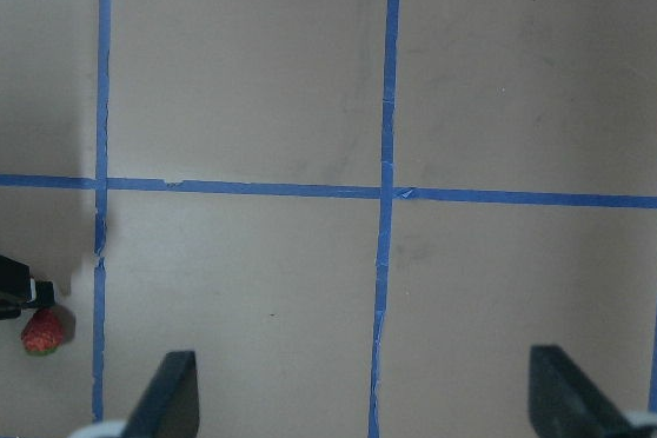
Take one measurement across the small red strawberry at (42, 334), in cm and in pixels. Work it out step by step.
Actual size ≈ 3.0 cm
Edge pixels: (28, 323), (57, 345)
Size in pixels = sqrt((57 - 28)^2 + (345 - 323)^2) = 36 px
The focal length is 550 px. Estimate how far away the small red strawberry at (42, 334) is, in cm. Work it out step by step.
Depth = focal length * actual size / size in pixels = 550 * 3.0 / 36 = 45.8 cm
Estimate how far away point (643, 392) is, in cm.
46.7
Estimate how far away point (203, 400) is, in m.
0.48
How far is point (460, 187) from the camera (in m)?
0.46
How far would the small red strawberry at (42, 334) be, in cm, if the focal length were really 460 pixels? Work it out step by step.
Depth = focal length * actual size / size in pixels = 460 * 3.0 / 36 = 38.3 cm
